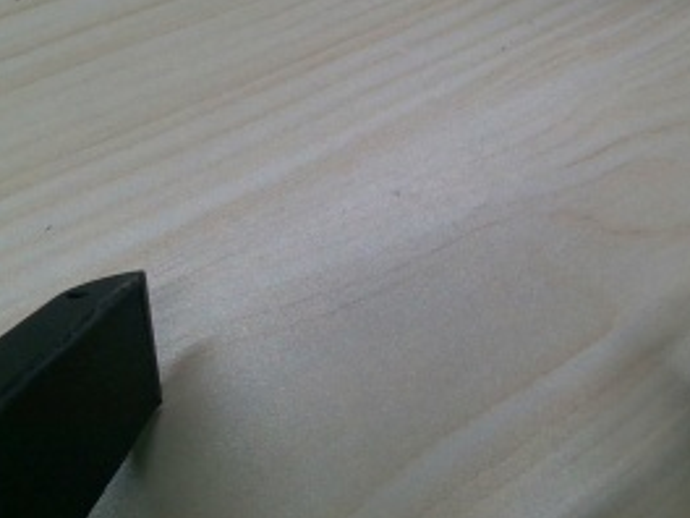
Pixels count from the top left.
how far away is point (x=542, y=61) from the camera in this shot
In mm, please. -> ~134 millimetres
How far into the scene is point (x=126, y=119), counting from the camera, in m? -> ~0.133 metres
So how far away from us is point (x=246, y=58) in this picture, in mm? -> ~140 millimetres
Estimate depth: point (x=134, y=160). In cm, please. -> ~12.8 centimetres
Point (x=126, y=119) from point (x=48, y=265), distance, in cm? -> ~3.8 centimetres
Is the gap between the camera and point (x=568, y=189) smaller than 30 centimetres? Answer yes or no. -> yes
